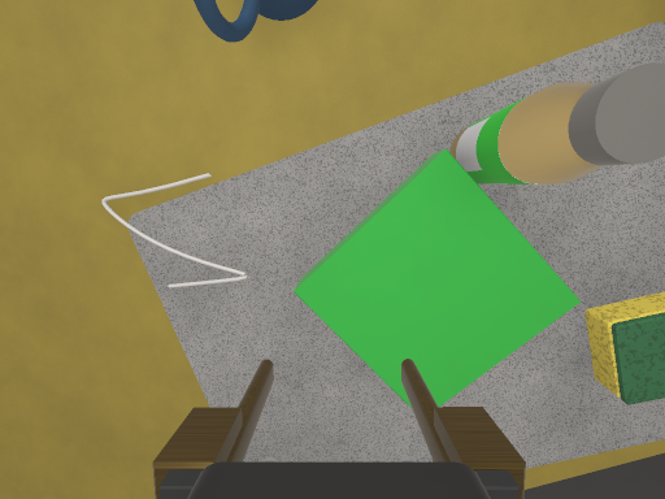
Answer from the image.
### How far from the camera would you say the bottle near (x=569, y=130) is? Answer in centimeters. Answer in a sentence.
The distance from the camera to the bottle near (x=569, y=130) is 11.3cm.

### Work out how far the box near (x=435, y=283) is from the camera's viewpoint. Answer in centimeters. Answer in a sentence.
The depth of the box near (x=435, y=283) is 21.7cm.

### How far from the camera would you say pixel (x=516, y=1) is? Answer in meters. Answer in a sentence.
The depth of pixel (x=516, y=1) is 0.210m.

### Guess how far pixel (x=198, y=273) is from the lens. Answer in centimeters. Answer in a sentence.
Measured from the camera, pixel (x=198, y=273) is 26.4cm away.

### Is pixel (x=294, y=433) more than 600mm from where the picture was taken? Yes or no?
no

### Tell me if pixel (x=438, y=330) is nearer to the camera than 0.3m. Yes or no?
yes

